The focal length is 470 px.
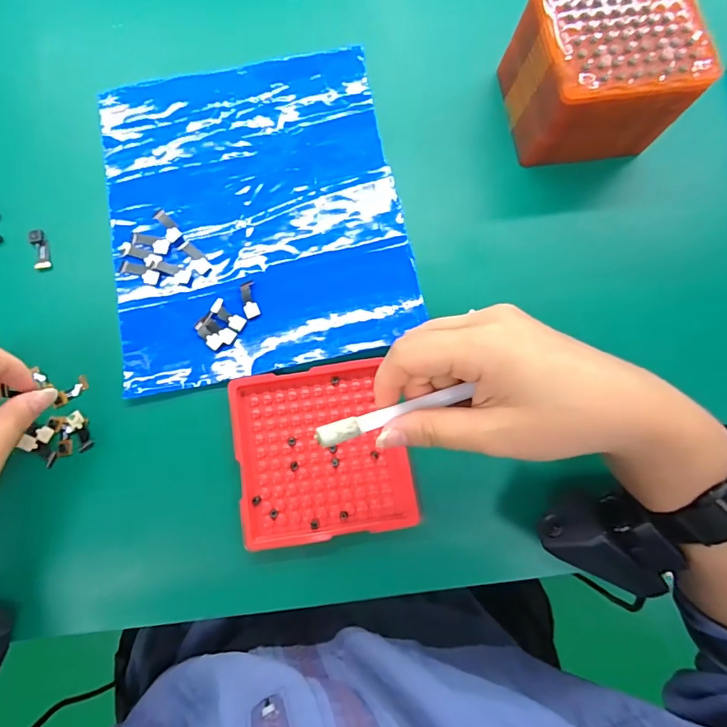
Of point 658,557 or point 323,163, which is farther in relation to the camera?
point 323,163

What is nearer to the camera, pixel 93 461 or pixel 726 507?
pixel 726 507

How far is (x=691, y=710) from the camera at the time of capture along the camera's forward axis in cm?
26.9

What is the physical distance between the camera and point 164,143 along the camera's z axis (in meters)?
0.323

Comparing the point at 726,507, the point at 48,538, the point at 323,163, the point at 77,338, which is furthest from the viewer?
the point at 323,163

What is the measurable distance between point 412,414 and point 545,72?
0.746 ft

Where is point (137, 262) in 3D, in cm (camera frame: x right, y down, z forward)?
(-15.3, -6.8, 30.2)

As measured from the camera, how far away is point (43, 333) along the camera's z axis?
29.0 cm

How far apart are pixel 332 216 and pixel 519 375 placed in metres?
0.179

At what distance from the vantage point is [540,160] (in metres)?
0.324

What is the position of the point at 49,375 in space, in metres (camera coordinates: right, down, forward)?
(-0.200, 0.008, 0.281)

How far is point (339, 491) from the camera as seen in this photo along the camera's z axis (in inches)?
10.94

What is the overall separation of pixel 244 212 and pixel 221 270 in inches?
1.73

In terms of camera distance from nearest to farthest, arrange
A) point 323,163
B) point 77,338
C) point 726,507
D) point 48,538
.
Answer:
1. point 726,507
2. point 48,538
3. point 77,338
4. point 323,163

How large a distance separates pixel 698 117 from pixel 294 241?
303mm

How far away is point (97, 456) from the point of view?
272 mm

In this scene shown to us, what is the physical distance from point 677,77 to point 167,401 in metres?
0.348

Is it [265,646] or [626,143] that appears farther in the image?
[626,143]

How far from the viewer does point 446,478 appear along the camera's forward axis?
29.8 cm

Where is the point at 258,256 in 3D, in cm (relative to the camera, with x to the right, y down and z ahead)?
(-7.2, -7.2, 30.8)

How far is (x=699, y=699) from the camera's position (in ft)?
0.877

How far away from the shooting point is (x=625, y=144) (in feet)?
1.090

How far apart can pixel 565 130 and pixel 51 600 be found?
1.356 feet
